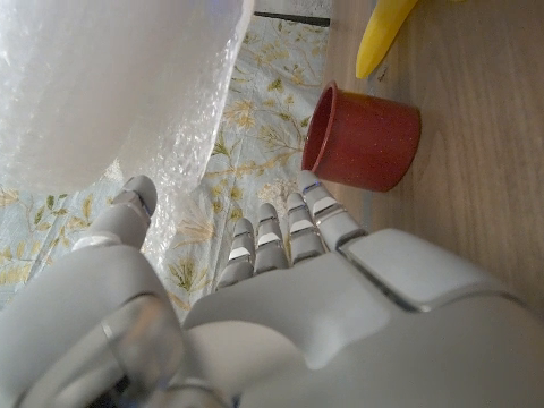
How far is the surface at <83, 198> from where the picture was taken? ~18.9 in
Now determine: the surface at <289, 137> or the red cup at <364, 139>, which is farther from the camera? The surface at <289, 137>
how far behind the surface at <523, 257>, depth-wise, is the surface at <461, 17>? ~3.3 in
